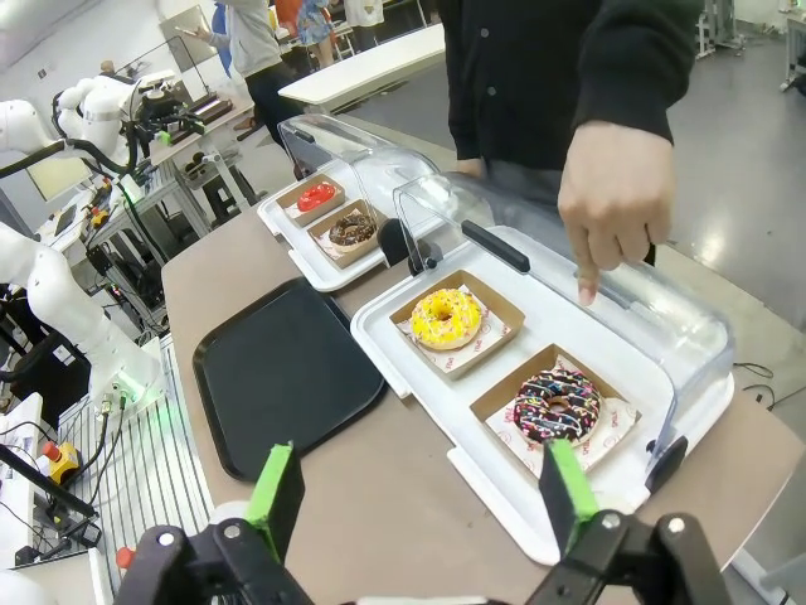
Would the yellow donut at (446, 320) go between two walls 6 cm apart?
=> no
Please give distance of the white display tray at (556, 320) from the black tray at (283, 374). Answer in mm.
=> around 395 mm
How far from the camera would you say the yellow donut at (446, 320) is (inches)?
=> around 23.7 in
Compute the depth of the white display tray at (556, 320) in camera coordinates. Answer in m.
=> around 0.572 m
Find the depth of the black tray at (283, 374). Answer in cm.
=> around 65.8 cm
